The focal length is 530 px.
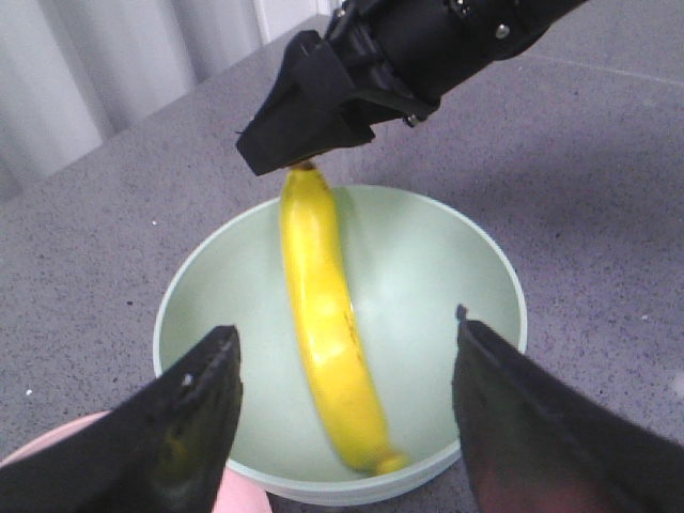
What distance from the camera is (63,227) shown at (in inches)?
19.47

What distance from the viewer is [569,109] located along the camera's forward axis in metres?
0.572

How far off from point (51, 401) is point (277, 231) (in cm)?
19.4

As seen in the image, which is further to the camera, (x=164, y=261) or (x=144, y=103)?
(x=144, y=103)

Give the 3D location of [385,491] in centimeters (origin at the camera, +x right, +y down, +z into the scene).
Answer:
(1.8, 10.8, 22.4)

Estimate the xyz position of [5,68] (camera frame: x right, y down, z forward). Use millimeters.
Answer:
(-337, -166, 532)

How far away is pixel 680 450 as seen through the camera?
6.6cm

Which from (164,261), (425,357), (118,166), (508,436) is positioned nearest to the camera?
(508,436)

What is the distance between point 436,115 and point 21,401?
462mm

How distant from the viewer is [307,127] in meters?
0.250

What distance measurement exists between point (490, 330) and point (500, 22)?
6.11 inches

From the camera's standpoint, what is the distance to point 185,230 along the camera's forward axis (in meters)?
0.480

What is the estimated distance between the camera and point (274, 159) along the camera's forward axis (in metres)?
0.268

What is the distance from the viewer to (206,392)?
0.283 feet

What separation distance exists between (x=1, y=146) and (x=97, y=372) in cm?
32.2

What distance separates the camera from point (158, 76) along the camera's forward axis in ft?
2.184

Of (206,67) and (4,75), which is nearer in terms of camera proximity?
(4,75)

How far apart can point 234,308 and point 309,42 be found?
0.180m

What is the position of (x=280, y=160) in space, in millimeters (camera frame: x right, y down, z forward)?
(-32, -38, 267)

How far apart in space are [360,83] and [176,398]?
0.166 metres

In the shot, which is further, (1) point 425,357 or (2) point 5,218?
(2) point 5,218

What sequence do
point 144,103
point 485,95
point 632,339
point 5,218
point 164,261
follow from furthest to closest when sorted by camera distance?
1. point 144,103
2. point 485,95
3. point 5,218
4. point 164,261
5. point 632,339

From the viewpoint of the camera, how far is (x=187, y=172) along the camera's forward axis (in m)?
0.542
